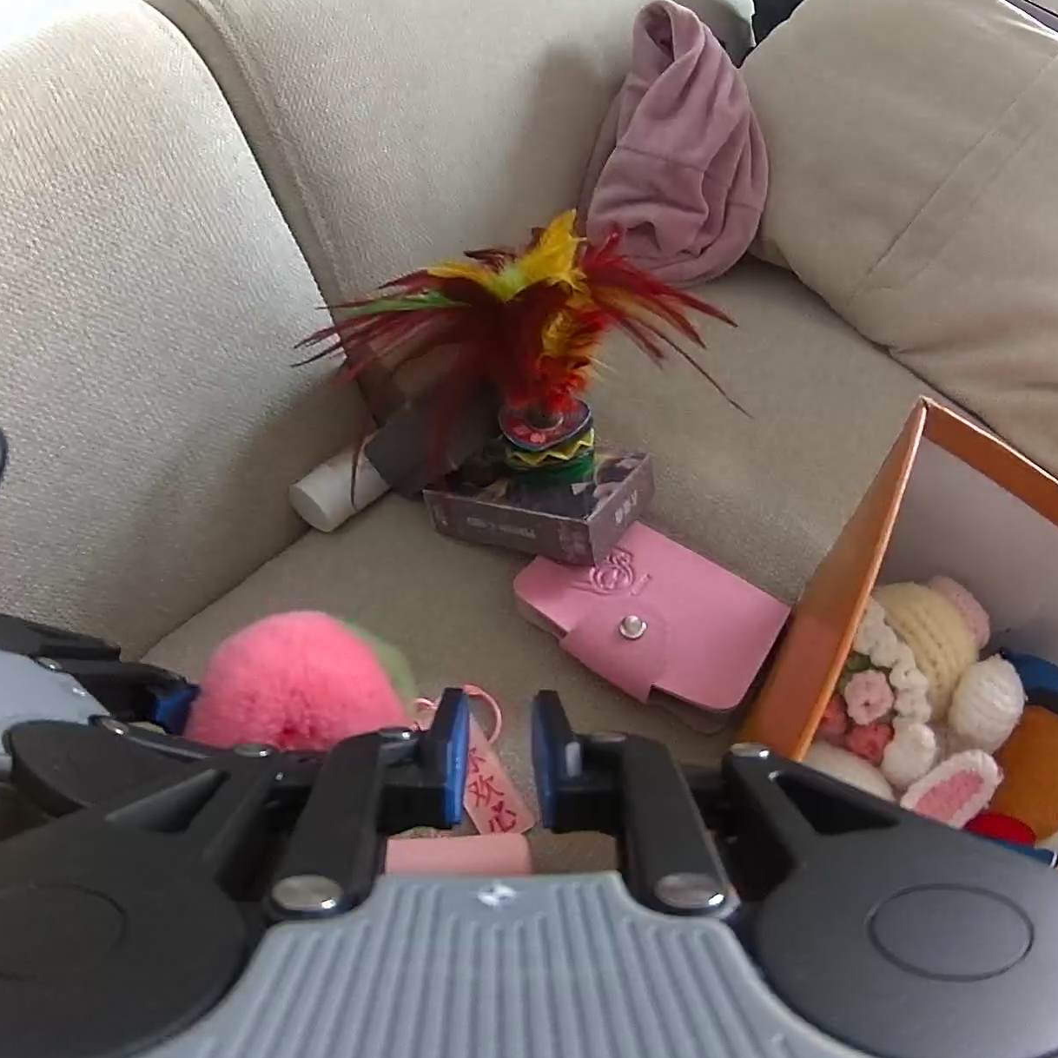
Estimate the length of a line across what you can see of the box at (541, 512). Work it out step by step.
Real size ≈ 9.8 cm
Edges: (438, 530), (653, 493)
Size in the image = √((653 − 438)² + (530 − 493)²) = 218 px
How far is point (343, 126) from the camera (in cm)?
26.9
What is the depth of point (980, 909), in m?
0.044
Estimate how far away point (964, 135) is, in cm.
28.2
